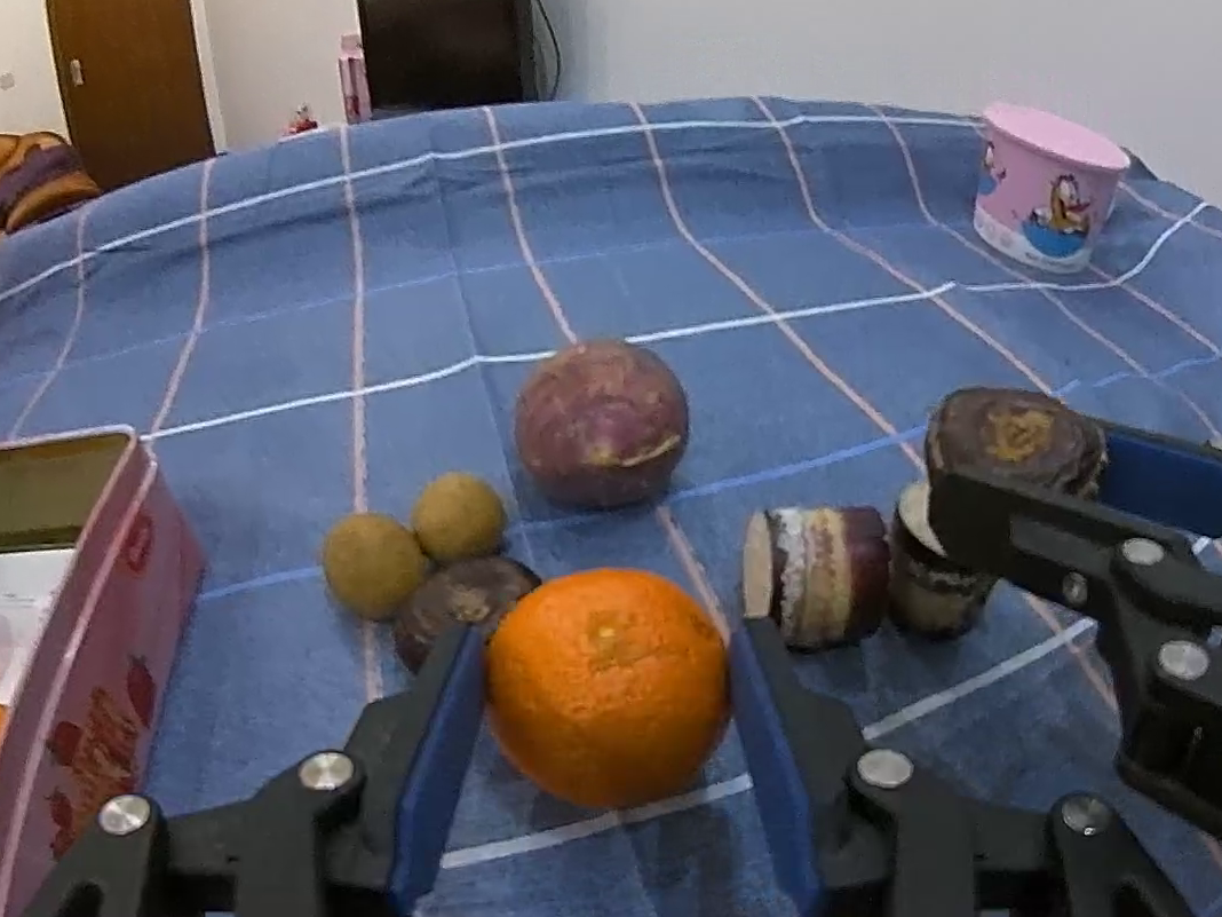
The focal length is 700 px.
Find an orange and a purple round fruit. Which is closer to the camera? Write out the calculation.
Orange: at (610, 686), depth ≈ 11.0 cm
Purple round fruit: at (601, 423), depth ≈ 18.3 cm
Depths: 11.0 < 18.3
Closer to the camera: orange
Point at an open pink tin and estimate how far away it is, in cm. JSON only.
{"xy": [135, 594], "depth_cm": 14.9}
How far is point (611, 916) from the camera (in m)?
0.12
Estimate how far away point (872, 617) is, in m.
0.15
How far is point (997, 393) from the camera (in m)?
0.14
